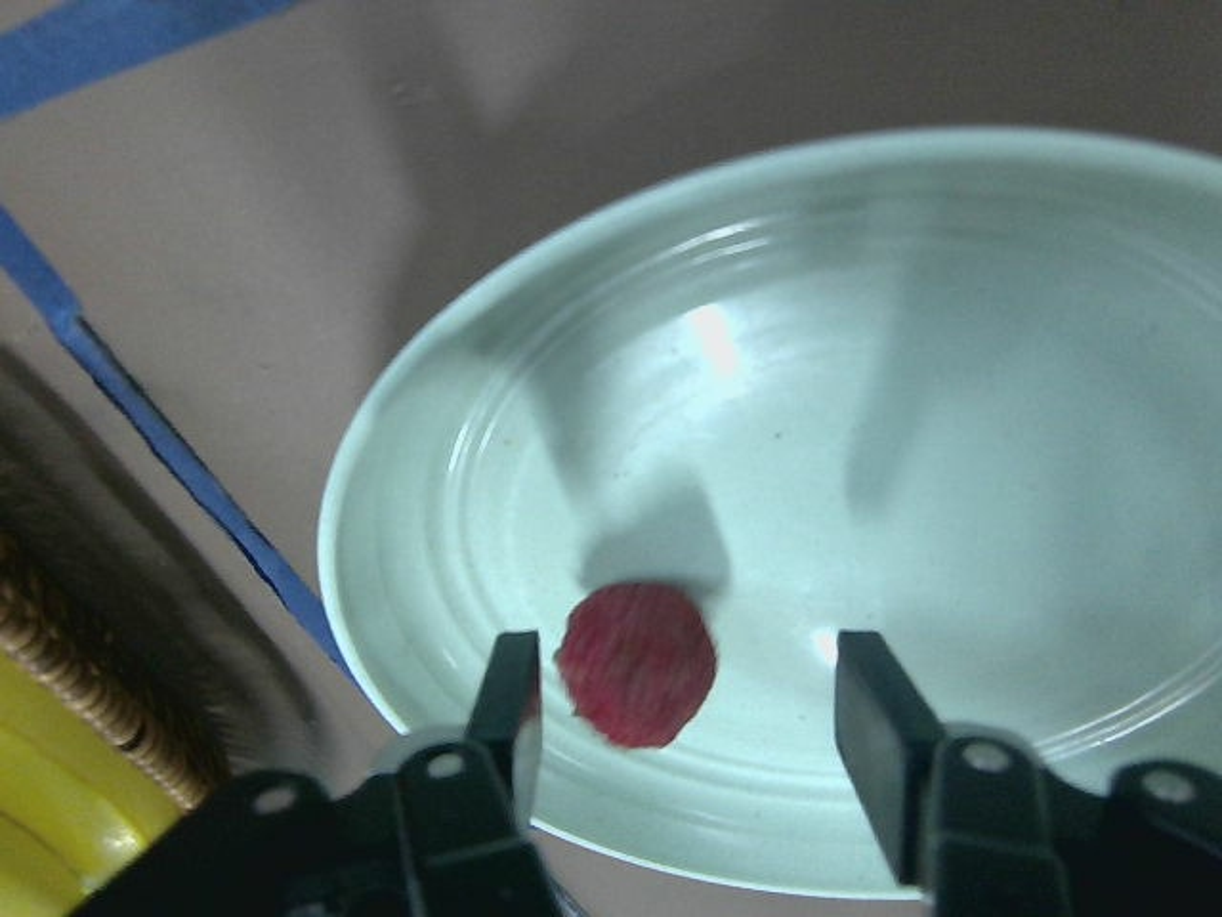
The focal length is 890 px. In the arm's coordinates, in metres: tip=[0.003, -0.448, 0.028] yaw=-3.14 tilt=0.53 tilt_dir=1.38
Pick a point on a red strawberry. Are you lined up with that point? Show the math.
Red strawberry: pixel (634, 658)
Going straight down, the gripper lands at: (698, 573)
Error right in the picture ≈ -0.011 m
Error up in the picture ≈ -0.010 m
Picture right, in the arm's axes = (cos(yaw), sin(yaw)) = (cos(-3.14), sin(-3.14)) = (-1.000, -0.002)
Picture up, in the arm's axes = (-sin(yaw), cos(yaw)) = (0.002, -1.000)
Move = error right × picture right + error up × picture up = -0.011 × (-1.000, -0.002) + (-0.010) × (0.002, -1.000) = (0.011, 0.010) m
Target = tip + move = (0.003, -0.448) + (0.011, 0.010) = (0.014, -0.438) m
Length of the move = √(0.011² + 0.010²) = 0.015 m
Lined up (within 0.02 m)? 0.015 < 0.02, so yes
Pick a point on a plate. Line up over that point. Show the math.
Plate: pixel (888, 383)
Going straight down, the gripper lands at: (698, 573)
Error right in the picture ≈ 0.028 m
Error up in the picture ≈ 0.050 m
Picture right, in the arm's axes = (cos(yaw), sin(yaw)) = (cos(-3.14), sin(-3.14)) = (-1.000, -0.002)
Picture up, in the arm's axes = (-sin(yaw), cos(yaw)) = (0.002, -1.000)
Move = error right × picture right + error up × picture up = 0.028 × (-1.000, -0.002) + 0.050 × (0.002, -1.000) = (-0.028, -0.050) m
Target = tip + move = (0.003, -0.448) + (-0.028, -0.050) = (-0.025, -0.498) m
Length of the move = √((-0.028)² + (-0.050)²) = 0.057 m
Lined up before the move (within 0.02 m)? 0.057 ≥ 0.02, so no
